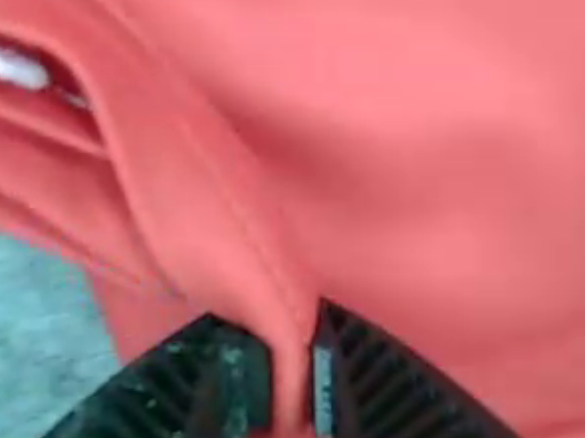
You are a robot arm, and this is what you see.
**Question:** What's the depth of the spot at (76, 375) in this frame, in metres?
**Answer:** 0.189

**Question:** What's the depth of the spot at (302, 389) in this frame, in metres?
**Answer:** 0.129

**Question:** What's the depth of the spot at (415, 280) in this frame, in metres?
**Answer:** 0.163

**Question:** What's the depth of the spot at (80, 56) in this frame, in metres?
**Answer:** 0.128

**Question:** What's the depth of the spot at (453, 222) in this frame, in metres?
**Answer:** 0.160

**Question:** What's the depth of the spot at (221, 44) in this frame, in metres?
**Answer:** 0.142

